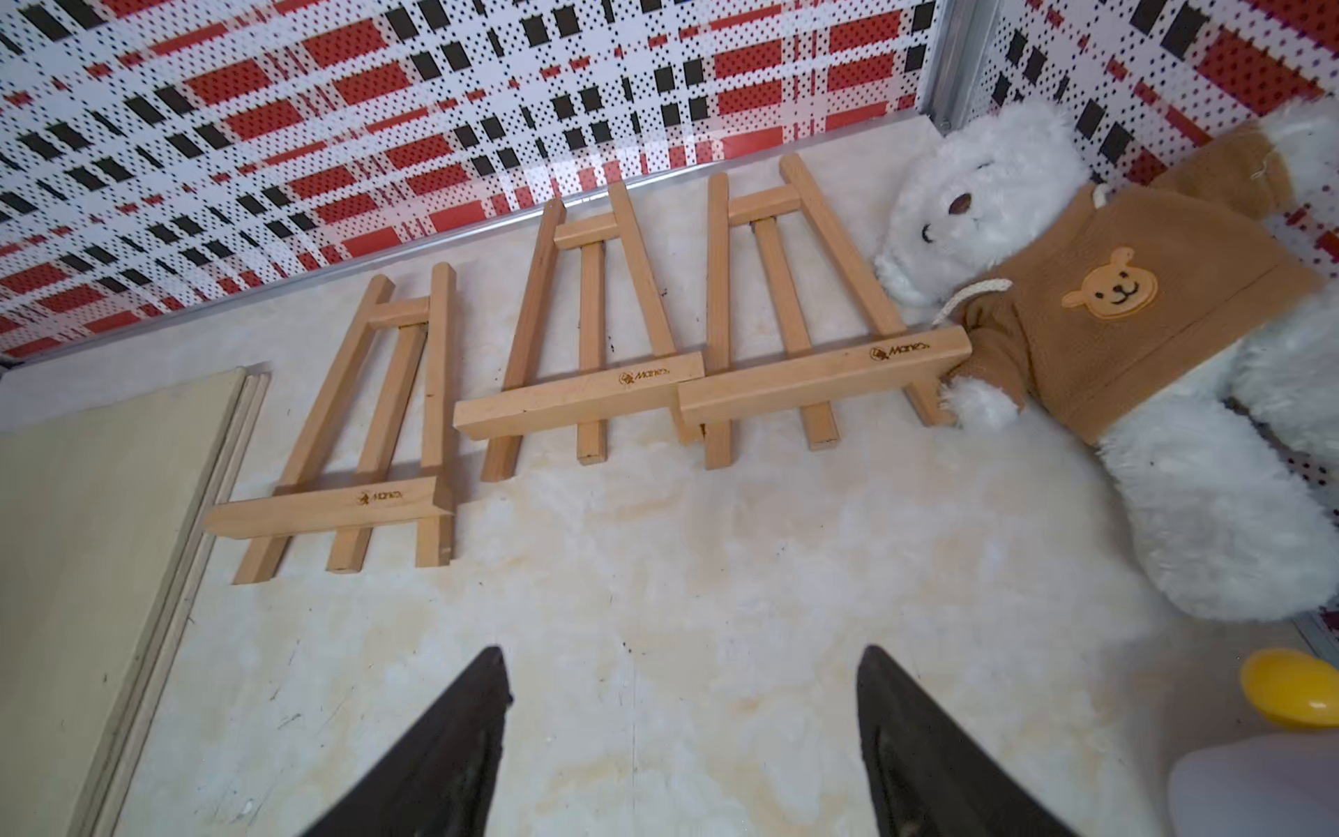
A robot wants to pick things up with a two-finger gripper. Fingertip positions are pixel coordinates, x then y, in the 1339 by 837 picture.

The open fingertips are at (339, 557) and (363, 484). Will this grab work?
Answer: Yes

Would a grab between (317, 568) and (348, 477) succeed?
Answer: Yes

